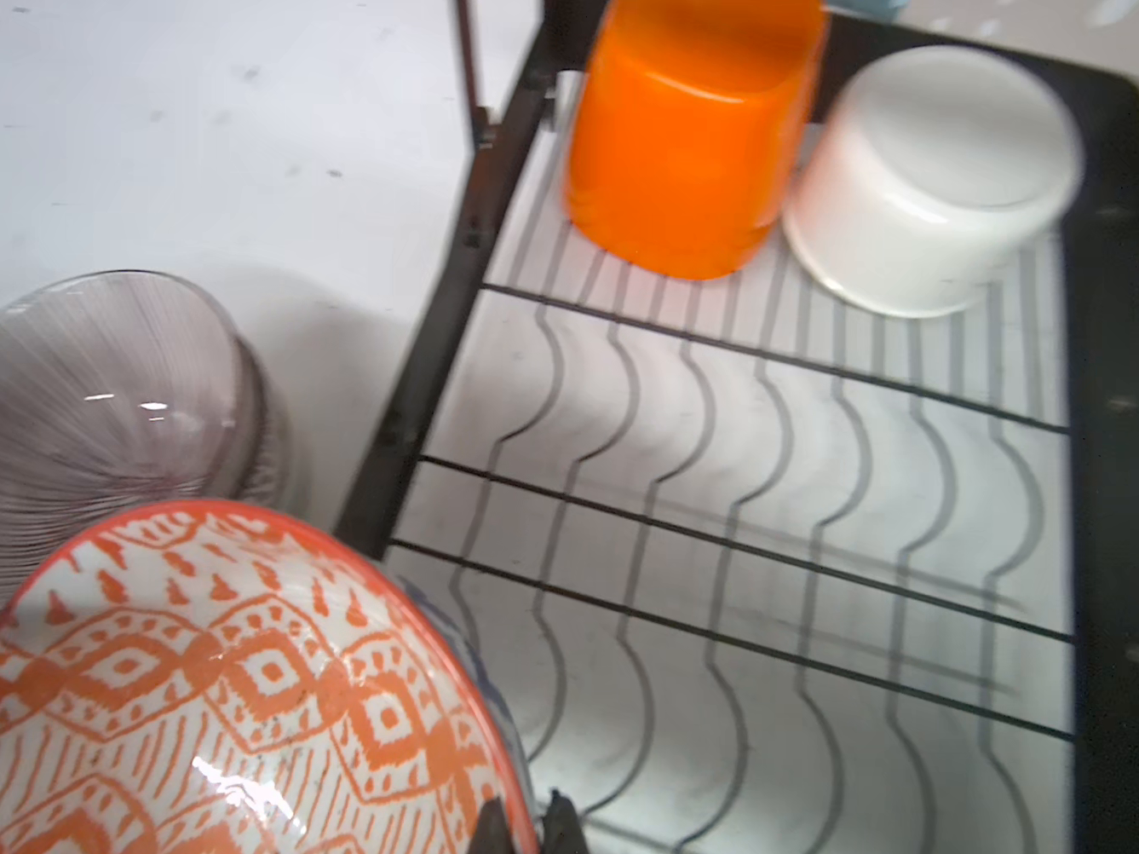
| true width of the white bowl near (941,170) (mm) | 93 |
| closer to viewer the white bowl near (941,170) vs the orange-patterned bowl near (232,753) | orange-patterned bowl |
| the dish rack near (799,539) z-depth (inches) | 10 |
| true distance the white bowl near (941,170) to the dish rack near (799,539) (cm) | 15 |
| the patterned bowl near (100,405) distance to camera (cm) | 23 |
